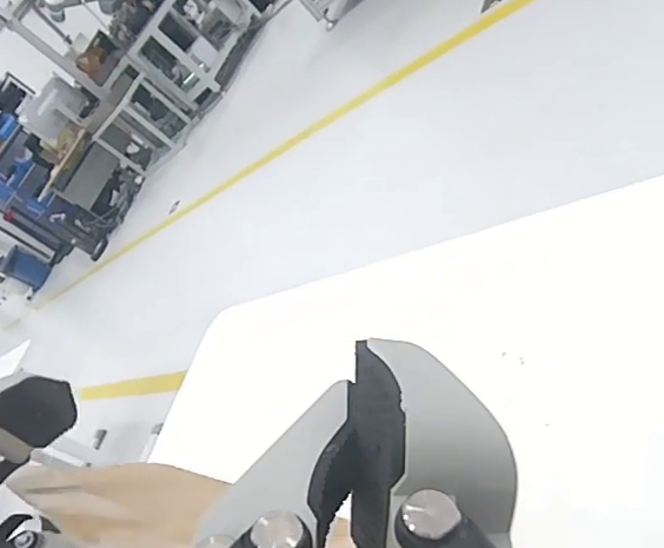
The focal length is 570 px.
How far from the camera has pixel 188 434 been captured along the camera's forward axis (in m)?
0.809

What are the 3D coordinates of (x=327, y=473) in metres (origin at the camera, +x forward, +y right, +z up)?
(0.099, -0.001, -0.036)

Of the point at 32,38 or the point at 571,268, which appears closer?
the point at 571,268

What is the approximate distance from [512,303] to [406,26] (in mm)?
2780

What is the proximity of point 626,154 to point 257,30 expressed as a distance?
15.557ft

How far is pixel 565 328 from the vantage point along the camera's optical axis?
0.433m

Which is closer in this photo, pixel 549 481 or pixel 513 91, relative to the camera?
pixel 549 481

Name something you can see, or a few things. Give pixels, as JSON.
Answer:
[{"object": "box", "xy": [148, 503]}]

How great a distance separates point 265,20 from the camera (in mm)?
5505

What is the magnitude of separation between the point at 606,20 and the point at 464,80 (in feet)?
1.806

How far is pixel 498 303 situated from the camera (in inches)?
19.84

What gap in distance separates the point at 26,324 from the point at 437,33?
4710 millimetres

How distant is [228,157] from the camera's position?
3.940 metres

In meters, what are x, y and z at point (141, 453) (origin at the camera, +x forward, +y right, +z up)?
(2.276, -0.800, -0.732)

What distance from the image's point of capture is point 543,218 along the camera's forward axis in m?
0.524

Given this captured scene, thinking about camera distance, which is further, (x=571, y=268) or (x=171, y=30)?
(x=171, y=30)

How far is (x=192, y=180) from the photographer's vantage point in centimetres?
426.1

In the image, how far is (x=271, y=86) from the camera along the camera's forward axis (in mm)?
4146
